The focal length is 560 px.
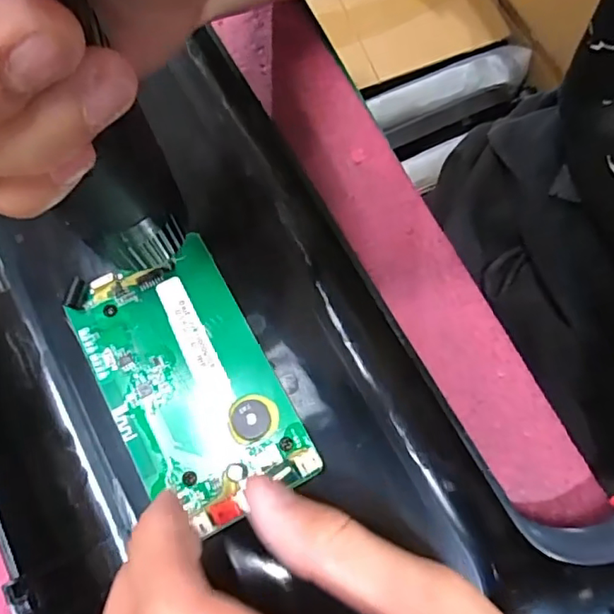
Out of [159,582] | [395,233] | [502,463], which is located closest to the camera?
[159,582]

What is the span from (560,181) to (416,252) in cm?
22.1

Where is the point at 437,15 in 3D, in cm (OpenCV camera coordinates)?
(21.6, -48.4, 92.5)

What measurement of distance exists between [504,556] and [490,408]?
2.07 inches

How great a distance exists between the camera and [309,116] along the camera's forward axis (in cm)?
25.0

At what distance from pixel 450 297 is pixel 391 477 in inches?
2.96

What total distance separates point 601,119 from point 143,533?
343 millimetres

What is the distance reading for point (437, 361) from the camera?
0.219 m

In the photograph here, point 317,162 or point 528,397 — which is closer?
point 528,397

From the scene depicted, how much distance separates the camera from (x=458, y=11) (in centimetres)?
93.3

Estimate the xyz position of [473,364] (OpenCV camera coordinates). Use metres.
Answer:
(0.065, 0.022, 0.218)

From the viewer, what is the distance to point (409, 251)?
0.758 ft

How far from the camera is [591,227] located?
40.5 cm

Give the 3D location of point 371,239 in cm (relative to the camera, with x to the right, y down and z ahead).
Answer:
(2.7, -2.8, 23.3)

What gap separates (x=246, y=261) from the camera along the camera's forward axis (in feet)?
0.757

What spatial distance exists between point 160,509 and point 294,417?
0.245 ft

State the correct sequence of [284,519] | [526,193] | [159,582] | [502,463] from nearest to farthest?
[159,582]
[284,519]
[502,463]
[526,193]

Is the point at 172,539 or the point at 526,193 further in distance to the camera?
the point at 526,193

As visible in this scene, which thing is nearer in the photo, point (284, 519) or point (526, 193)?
point (284, 519)

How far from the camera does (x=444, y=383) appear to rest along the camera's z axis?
0.711ft

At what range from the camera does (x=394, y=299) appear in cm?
22.6

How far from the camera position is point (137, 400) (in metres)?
0.208

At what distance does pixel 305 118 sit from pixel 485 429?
0.501ft
